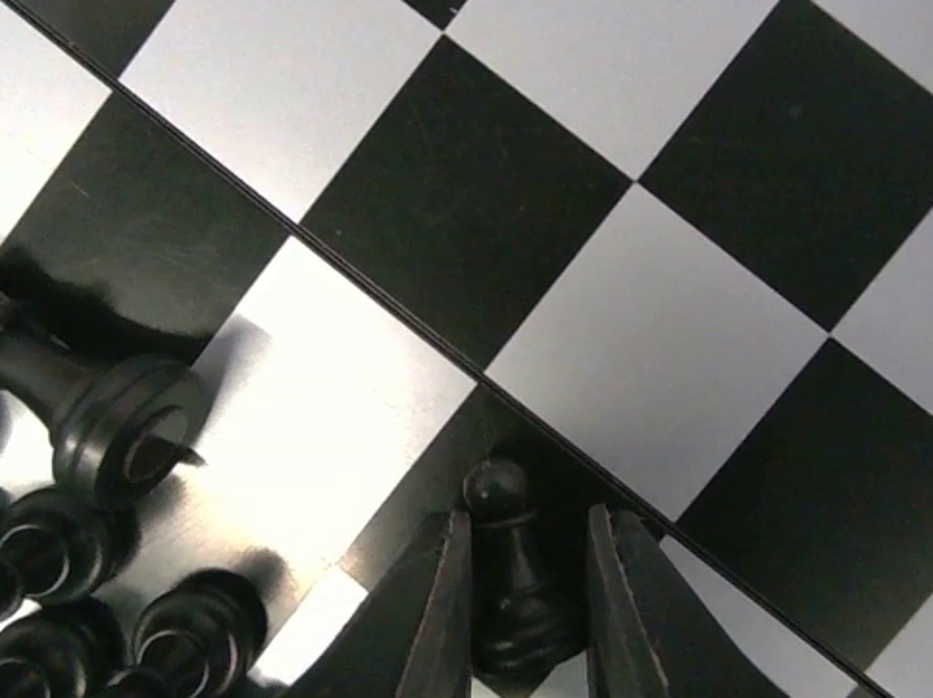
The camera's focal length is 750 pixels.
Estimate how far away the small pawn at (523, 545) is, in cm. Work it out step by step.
Physical size ≈ 2.5 cm
Edges: (519, 468), (532, 679)
Size in the image = √((532 - 519)² + (679 - 468)²) = 211 px
Distance = focal length · physical size / size in the image = 750 · 2.5 / 211 = 8.9 cm
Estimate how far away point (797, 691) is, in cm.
9.7
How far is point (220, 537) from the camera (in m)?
0.101
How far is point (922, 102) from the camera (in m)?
0.094
